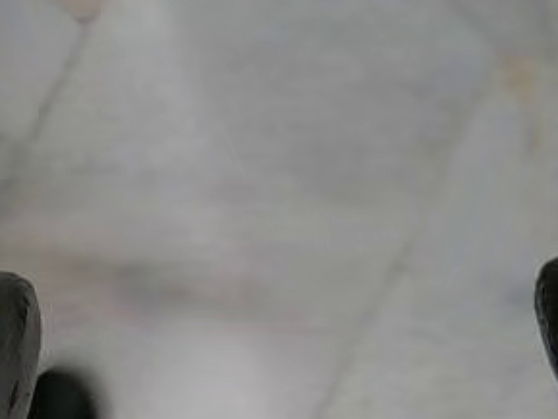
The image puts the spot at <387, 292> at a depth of 662 mm.
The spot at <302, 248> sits 653 mm from the camera.
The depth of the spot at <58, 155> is 627 mm.
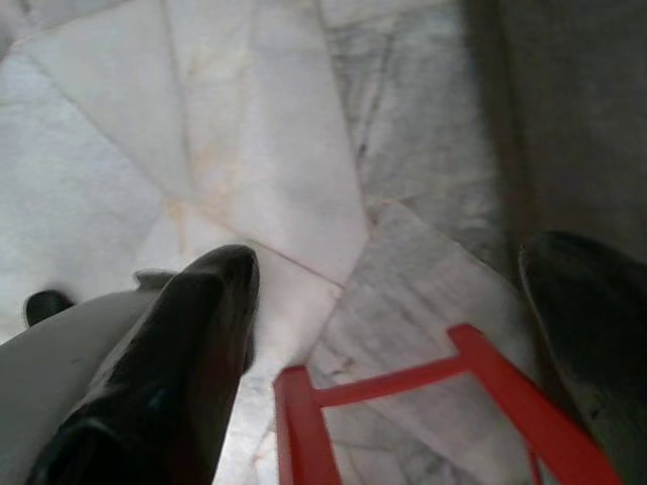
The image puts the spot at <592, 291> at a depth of 72 mm.
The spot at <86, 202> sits 628 mm from the camera.
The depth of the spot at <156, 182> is 631 mm.
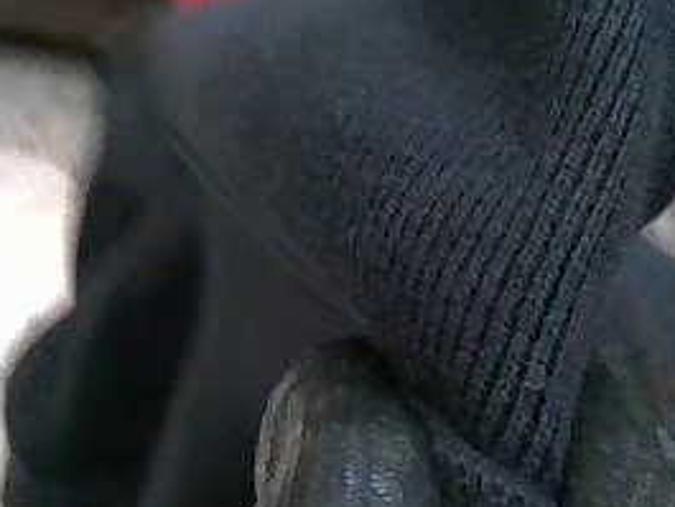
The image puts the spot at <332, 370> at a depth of 74 mm.
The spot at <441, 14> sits 84 mm from the camera.
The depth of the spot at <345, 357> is 75 mm.
